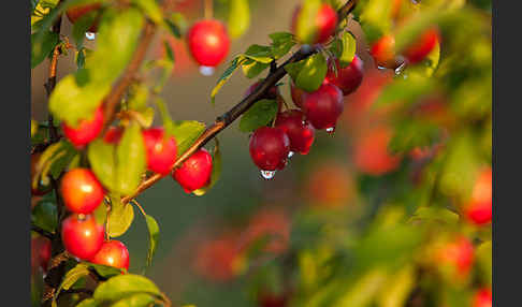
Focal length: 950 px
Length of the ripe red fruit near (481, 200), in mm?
Around 26mm long.
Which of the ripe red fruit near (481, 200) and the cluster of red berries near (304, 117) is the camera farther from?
My answer is the cluster of red berries.
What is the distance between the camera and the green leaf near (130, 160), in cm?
I'd say 47.9cm.
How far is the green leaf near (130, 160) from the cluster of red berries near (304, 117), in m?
Straight line: 0.171m.
